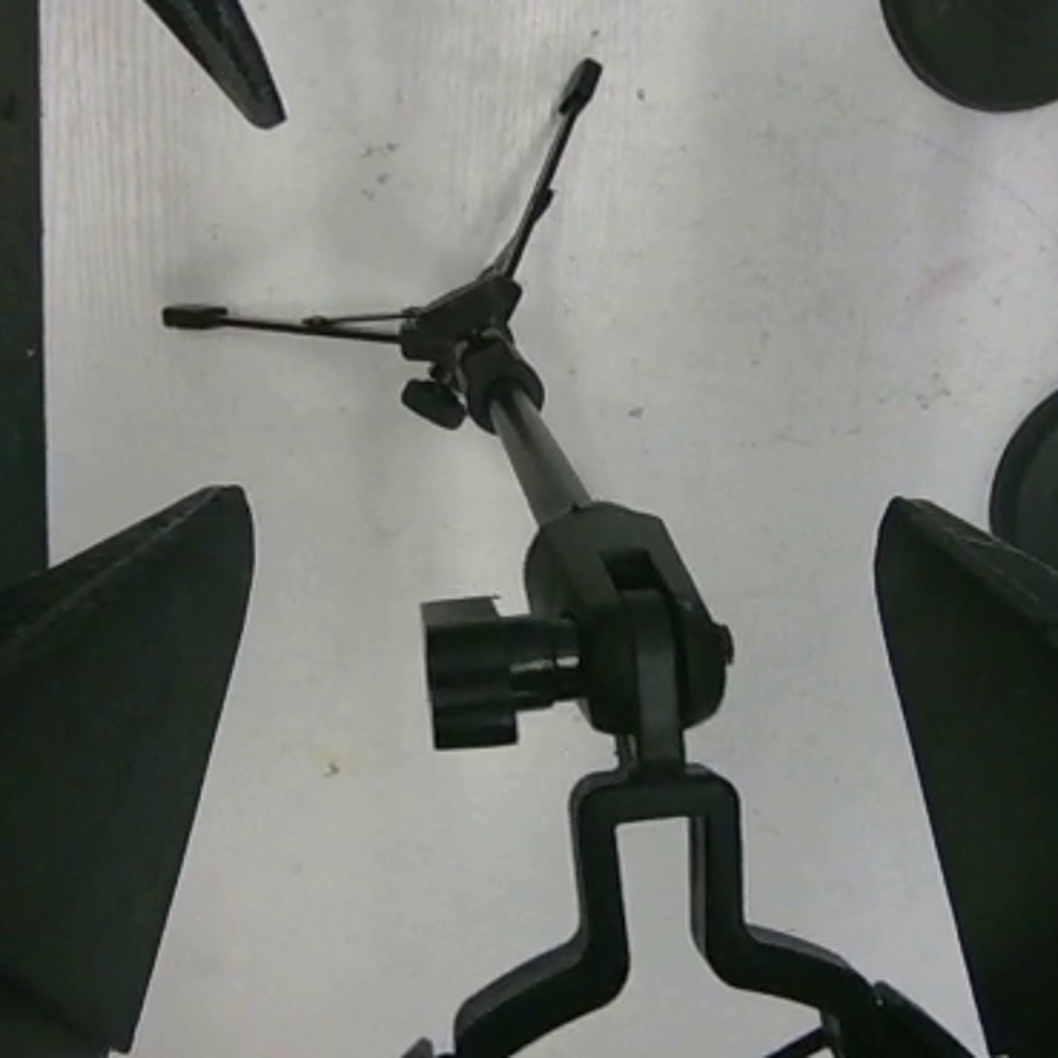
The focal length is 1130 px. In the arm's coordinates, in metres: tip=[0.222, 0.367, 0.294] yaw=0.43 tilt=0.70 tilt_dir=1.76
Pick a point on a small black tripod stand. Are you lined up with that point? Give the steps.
Small black tripod stand: pixel (620, 637)
Going straight down, the gripper lands at: (562, 519)
Offset right in the picture ≈ 0.001 m
Offset up in the picture ≈ -0.005 m
Picture right, in the arm's axes = (cos(yaw), sin(yaw)) = (cos(0.43), sin(0.43)) = (0.909, 0.417)
Picture up, in the arm's axes = (-sin(yaw), cos(yaw)) = (-0.417, 0.909)
Move = offset right × picture right + offset up × picture up = 0.001 × (0.909, 0.417) + (-0.005) × (-0.417, 0.909) = (0.003, -0.004) m
Goal = tip + move = (0.222, 0.367) + (0.003, -0.004) = (0.225, 0.363) m
Distance to move = √(0.003² + (-0.004)²) = 0.005 m
Lined up (within 0.02 m)? 0.005 < 0.02, so yes
